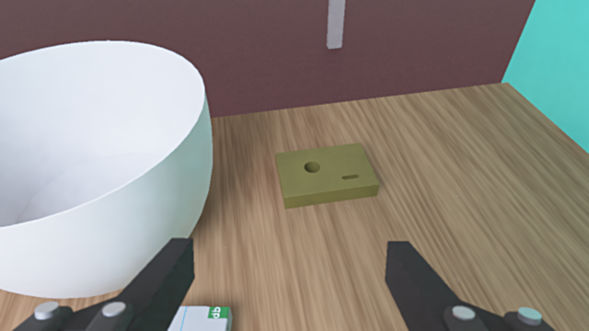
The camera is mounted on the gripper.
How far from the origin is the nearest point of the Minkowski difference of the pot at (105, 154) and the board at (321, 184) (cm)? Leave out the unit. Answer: 7
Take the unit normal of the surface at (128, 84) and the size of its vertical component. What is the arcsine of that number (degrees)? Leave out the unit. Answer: 5
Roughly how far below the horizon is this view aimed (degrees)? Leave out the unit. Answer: 44
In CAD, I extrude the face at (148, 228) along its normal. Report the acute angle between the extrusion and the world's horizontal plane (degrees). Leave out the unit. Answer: 6
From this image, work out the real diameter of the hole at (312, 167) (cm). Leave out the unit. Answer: 2
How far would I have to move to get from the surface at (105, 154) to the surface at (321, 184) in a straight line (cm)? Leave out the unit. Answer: 27
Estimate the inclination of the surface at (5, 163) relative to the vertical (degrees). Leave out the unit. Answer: 15
